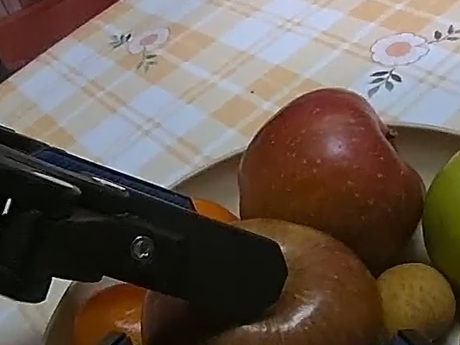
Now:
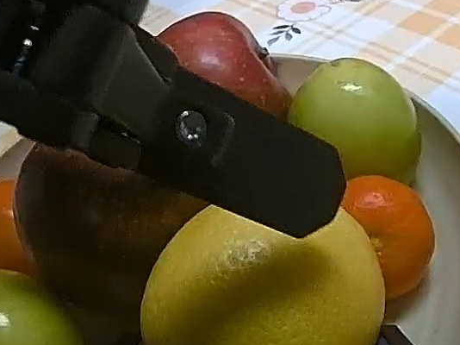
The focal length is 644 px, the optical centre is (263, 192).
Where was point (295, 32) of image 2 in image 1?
[396, 80]
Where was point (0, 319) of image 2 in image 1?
out of view
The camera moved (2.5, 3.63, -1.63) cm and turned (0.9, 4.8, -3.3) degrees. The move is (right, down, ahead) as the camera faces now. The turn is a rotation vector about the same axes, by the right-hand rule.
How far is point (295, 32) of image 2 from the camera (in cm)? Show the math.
In image 1: (396, 80)
Lens distortion: small
Corrected for the turn = (396, 80) rotated by (-0.9, -4.8, 3.3) degrees = (346, 98)
Shift in y = 98 - 32 = 66 px
Pixels from centre = 98 - 192 = -94 px
Depth = (focal length * move down - pixels from centre * move ahead) / shift = (644 * 3.63 - (-94) * (-1.63)) / 66 = (2337.72 - 153.22) / 66 = 2184.5 / 66 = 33.1 cm
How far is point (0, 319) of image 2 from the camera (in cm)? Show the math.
In image 1: out of view, so can't triangulate
Depth by eye ~ 16.1 cm
